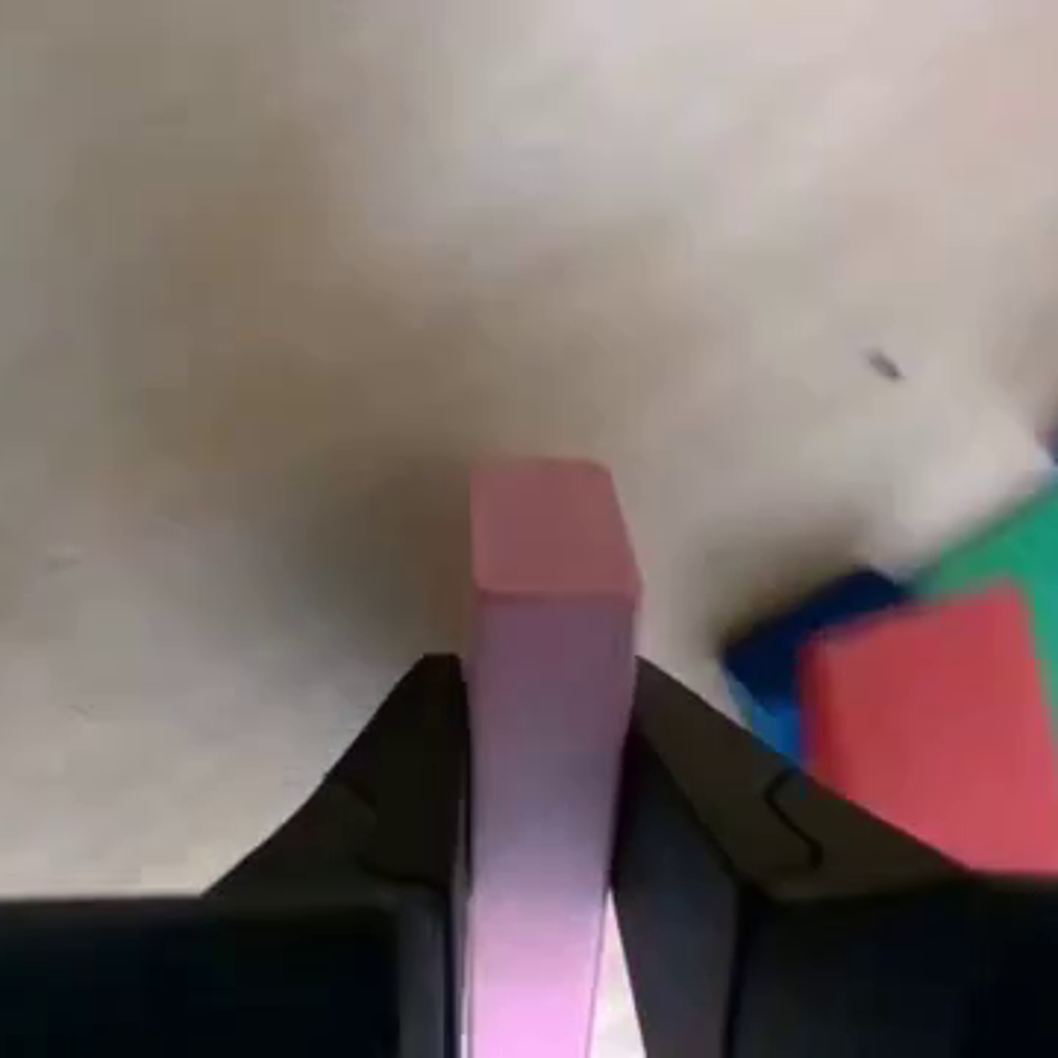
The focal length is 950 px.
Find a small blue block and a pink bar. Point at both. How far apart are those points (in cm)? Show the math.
Small blue block: pixel (759, 656), depth: about 12.3 cm
Pink bar: pixel (556, 574), depth: about 7.5 cm
Gap in the image plane: about 3.5 cm
Depth gap = 12.3 - 7.5 = 4.8 cm
Total distance = sqrt(gap in the image plane^2 + depth gap^2) = sqrt(3.5^2 + 4.8^2) = 5.9 cm
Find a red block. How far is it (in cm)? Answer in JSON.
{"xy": [936, 747], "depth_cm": 11.0}
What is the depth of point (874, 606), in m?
0.121
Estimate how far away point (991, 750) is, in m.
0.111
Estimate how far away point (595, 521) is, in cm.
8.2
